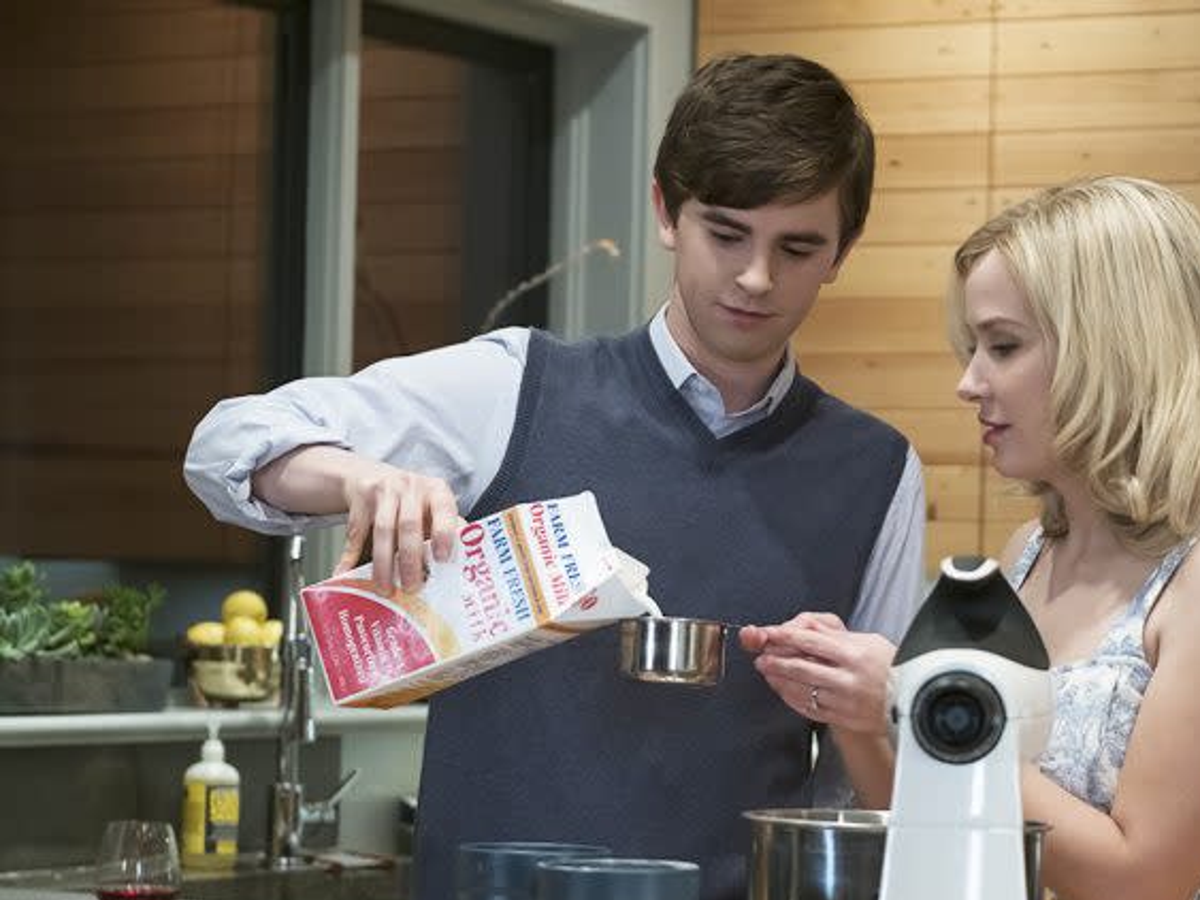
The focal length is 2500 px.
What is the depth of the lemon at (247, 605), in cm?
393.6
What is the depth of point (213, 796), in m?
3.740
